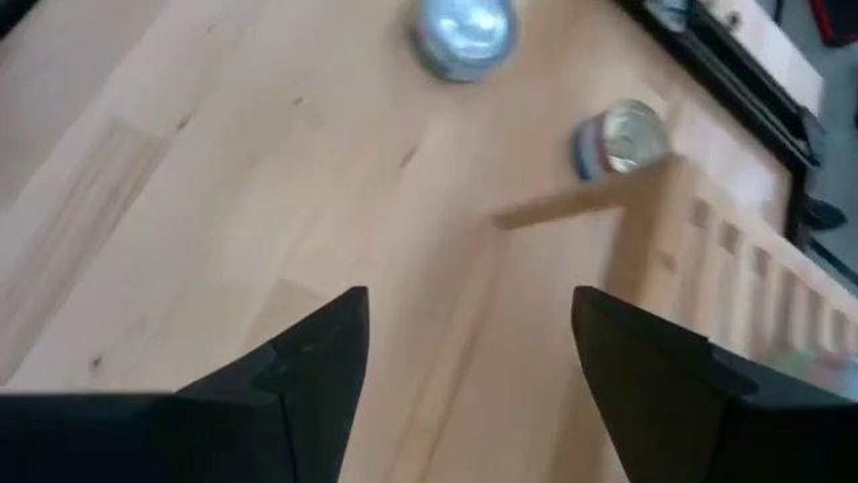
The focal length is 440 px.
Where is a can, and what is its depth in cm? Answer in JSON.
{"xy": [621, 141], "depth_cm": 37.5}
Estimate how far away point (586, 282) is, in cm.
39.5
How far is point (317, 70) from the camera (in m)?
0.31
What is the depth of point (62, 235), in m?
0.24
